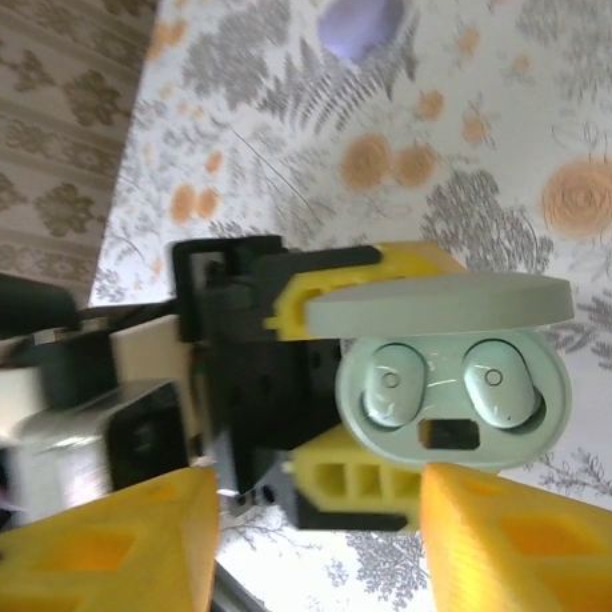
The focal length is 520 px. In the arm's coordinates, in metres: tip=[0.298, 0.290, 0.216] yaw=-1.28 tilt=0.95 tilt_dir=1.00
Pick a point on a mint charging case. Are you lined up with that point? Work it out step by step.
Mint charging case: at (456, 386)
Where the gripper would land if lowered vertically: (608, 436)
Gap right in the picture ~ 0.003 m
Gap up in the picture ~ 0.019 m
Picture right, in the arm's axes = (cos(yaw), sin(yaw)) = (cos(-1.28), sin(-1.28)) = (0.287, -0.958)
Picture up, in the arm's axes = (-sin(yaw), cos(yaw)) = (0.958, 0.287)
Move = gap right * picture right + gap up * picture up = 0.003 * (0.287, -0.958) + 0.019 * (0.958, 0.287) = (0.019, 0.003) m
New position = tip + move = (0.298, 0.290) + (0.019, 0.003) = (0.317, 0.293) m
Length of the move = sqrt(0.019**2 + 0.003**2) = 0.019 m
Lined up (within 0.02 m)? 0.019 < 0.02, so yes
